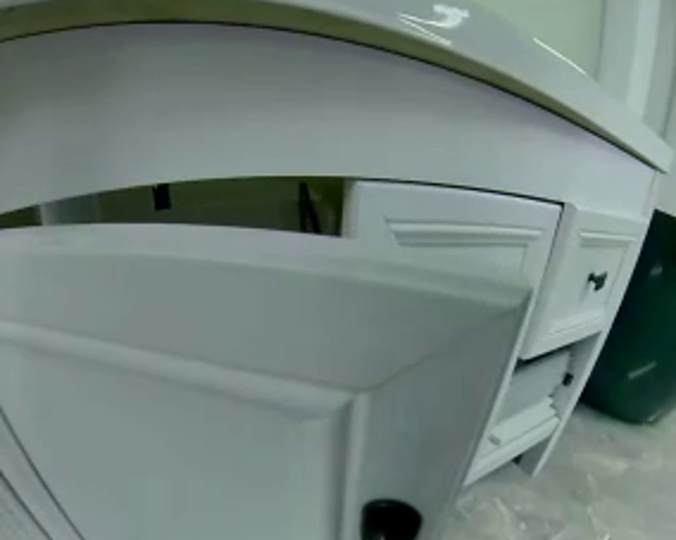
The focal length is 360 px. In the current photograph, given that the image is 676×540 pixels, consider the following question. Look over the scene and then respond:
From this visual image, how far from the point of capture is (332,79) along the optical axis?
238 mm

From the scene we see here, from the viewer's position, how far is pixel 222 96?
0.210 meters

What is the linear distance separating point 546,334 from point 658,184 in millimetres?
381

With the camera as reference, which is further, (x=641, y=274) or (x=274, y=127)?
(x=641, y=274)

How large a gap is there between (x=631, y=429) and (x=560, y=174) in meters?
1.082

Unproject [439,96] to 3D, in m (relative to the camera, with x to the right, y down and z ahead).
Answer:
(0.074, -0.138, 0.280)

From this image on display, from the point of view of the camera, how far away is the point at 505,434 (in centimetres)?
59.2

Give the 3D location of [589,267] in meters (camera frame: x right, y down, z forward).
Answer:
(0.365, -0.025, 0.475)

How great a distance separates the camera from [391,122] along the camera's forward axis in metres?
0.269

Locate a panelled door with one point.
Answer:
[167, 419]

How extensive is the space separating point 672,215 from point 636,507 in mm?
740

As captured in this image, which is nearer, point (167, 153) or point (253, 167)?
point (167, 153)

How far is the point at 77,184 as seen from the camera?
183 millimetres

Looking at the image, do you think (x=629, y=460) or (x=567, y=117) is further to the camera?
(x=629, y=460)

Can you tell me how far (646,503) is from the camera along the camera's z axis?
2.008 ft

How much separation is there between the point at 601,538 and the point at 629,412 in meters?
0.565

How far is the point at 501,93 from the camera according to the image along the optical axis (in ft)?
1.006

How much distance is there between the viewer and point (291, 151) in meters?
0.241
